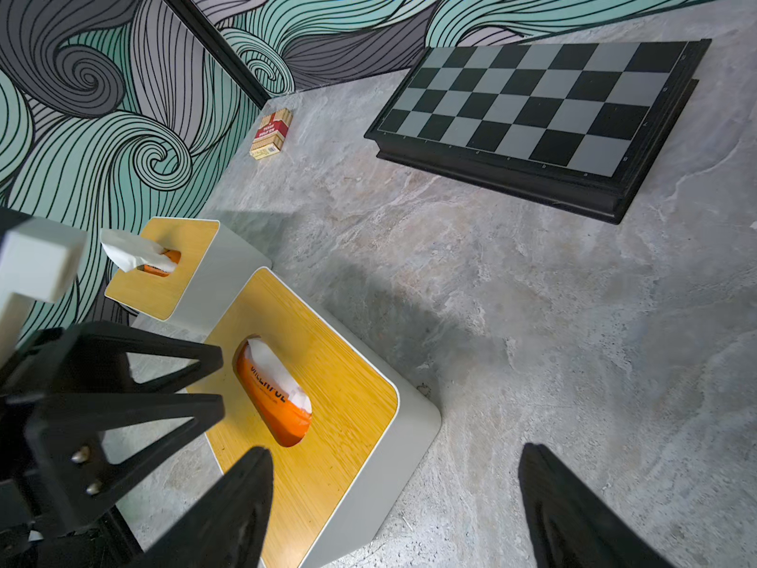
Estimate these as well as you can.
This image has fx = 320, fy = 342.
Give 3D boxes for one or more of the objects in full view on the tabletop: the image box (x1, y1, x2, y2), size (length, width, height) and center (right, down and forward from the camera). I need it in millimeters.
black and white chessboard: [366, 40, 710, 222]; [284, 154, 39]; [137, -166, 339] mm

